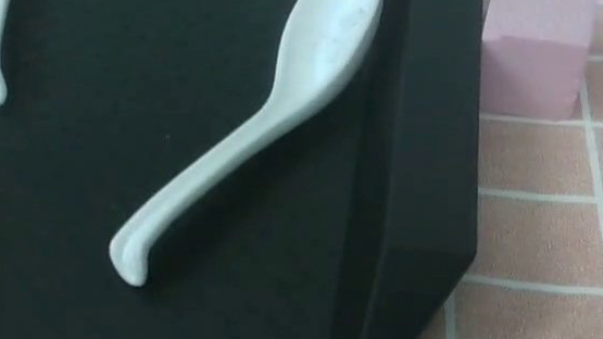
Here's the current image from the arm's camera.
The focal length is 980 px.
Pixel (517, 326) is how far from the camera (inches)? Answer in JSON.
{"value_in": 13.0}
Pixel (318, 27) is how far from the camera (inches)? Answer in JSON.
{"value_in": 15.5}
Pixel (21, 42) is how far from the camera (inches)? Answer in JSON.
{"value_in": 16.8}
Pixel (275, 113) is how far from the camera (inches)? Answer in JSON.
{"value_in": 14.4}
